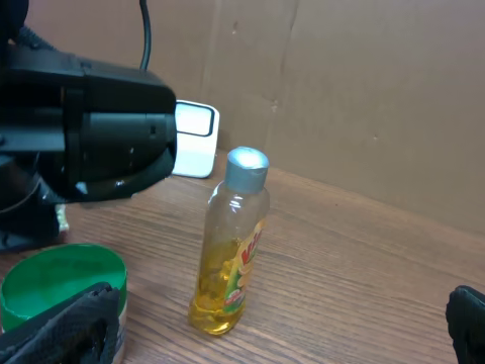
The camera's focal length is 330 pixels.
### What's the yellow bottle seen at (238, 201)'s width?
0.041 m.

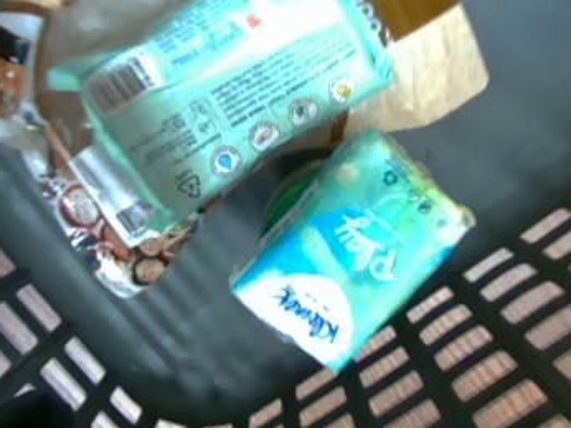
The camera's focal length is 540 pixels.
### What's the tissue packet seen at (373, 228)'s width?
0.051 m.

